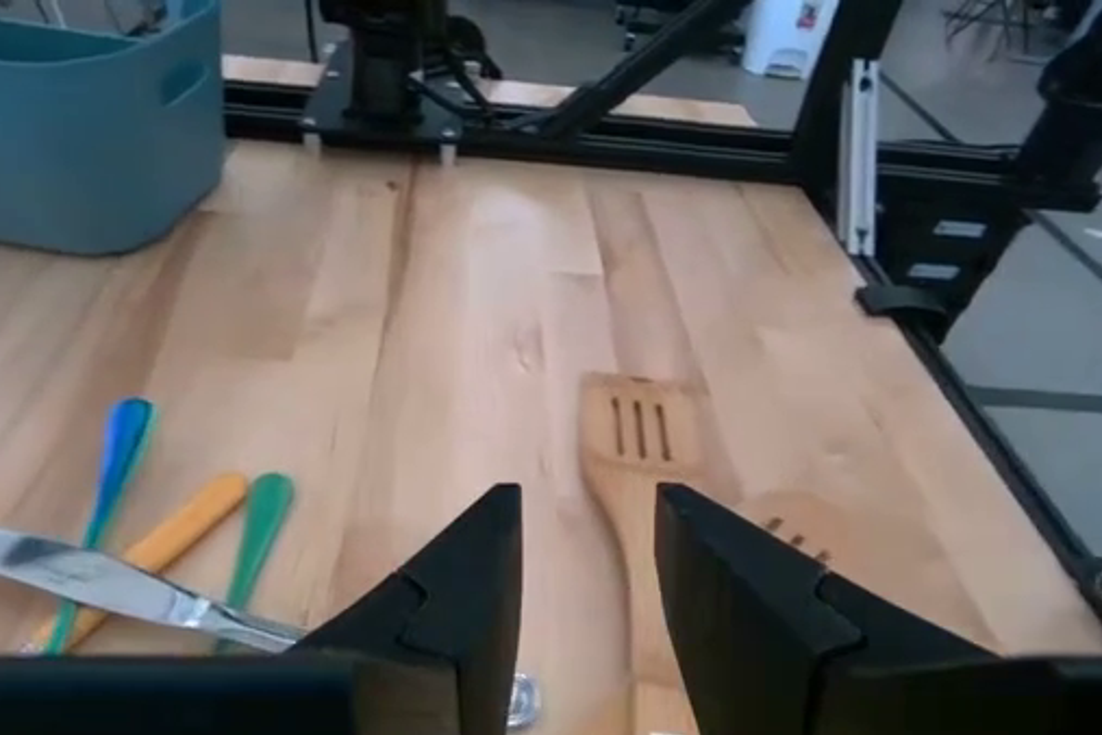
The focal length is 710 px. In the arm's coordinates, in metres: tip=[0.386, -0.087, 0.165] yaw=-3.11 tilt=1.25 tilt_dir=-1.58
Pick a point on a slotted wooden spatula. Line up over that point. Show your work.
Slotted wooden spatula: at (635, 435)
Where the gripper would land: below the image
Error right in the image ≈ 0.064 m
Error up in the image ≈ 0.197 m
Image right, in the arm's axes = (cos(yaw), sin(yaw)) = (cos(-3.11), sin(-3.11)) = (-1.000, -0.032)
Image up, in the arm's axes = (-sin(yaw), cos(yaw)) = (0.032, -1.000)
Move = error right × image right + error up × image up = 0.064 × (-1.000, -0.032) + 0.197 × (0.032, -1.000) = (-0.058, -0.199) m
Goal = tip + move = (0.386, -0.087) + (-0.058, -0.199) = (0.328, -0.286) m
Length of the move = √((-0.058)² + (-0.199)²) = 0.207 m
Lined up before moving (within 0.02 m)? 0.207 ≥ 0.02, so no
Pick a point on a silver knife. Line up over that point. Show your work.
Silver knife: at (85, 586)
Where the gripper would land: below the image
Error right in the image ≈ -0.154 m
Error up in the image ≈ 0.082 m
Image right, in the arm's axes = (cos(yaw), sin(yaw)) = (cos(-3.11), sin(-3.11)) = (-1.000, -0.032)
Image up, in the arm's axes = (-sin(yaw), cos(yaw)) = (0.032, -1.000)
Move = error right × image right + error up × image up = -0.154 × (-1.000, -0.032) + 0.082 × (0.032, -1.000) = (0.157, -0.077) m
Goal = tip + move = (0.386, -0.087) + (0.157, -0.077) = (0.543, -0.164) m
Length of the move = √(0.157² + (-0.077)²) = 0.175 m
Lined up before moving (within 0.02 m)? 0.175 ≥ 0.02, so no
